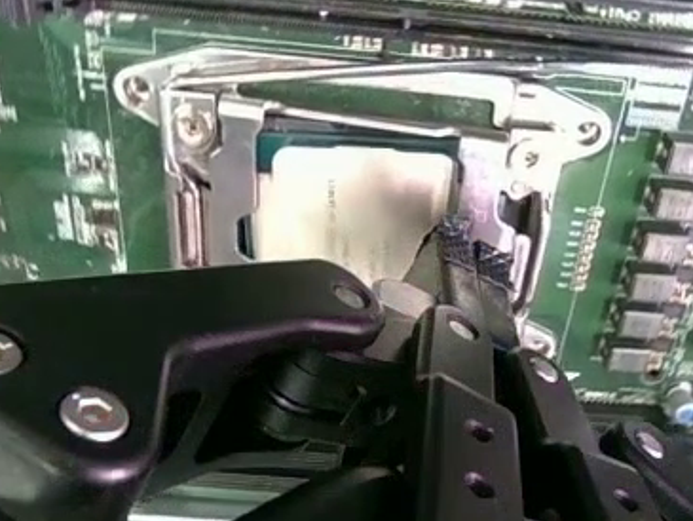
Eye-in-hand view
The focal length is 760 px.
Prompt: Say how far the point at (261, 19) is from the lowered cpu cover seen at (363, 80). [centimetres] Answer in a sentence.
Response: As the crow flies, the point at (261, 19) to the lowered cpu cover seen at (363, 80) is 2.3 cm.

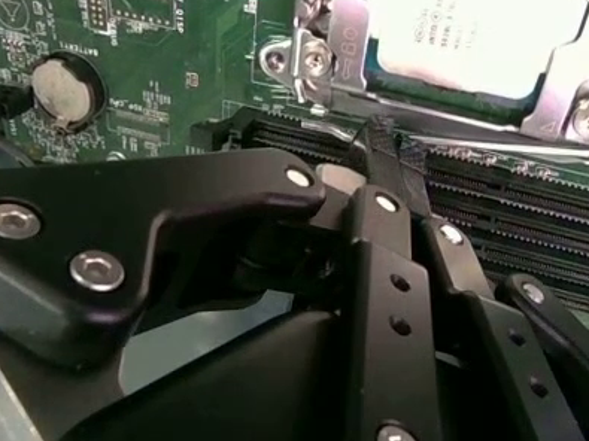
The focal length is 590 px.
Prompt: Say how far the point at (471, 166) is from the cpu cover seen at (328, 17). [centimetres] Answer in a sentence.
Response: As the crow flies, the point at (471, 166) to the cpu cover seen at (328, 17) is 5.4 cm.

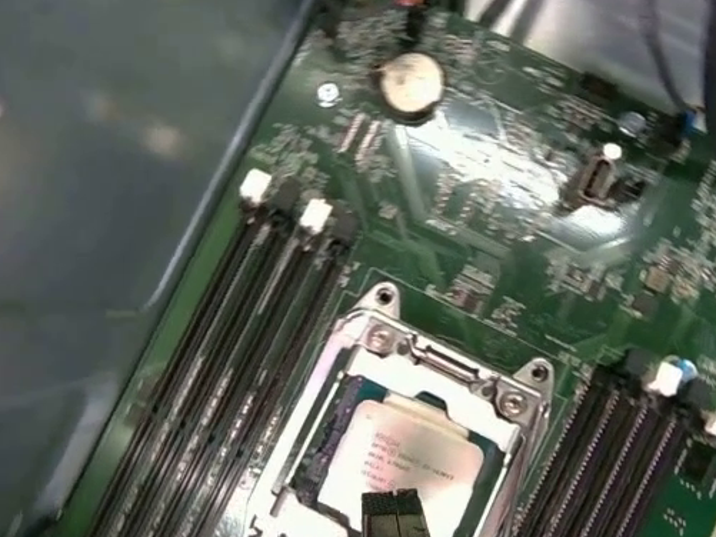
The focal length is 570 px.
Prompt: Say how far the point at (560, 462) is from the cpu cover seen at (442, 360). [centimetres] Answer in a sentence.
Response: As the crow flies, the point at (560, 462) to the cpu cover seen at (442, 360) is 5.0 cm.

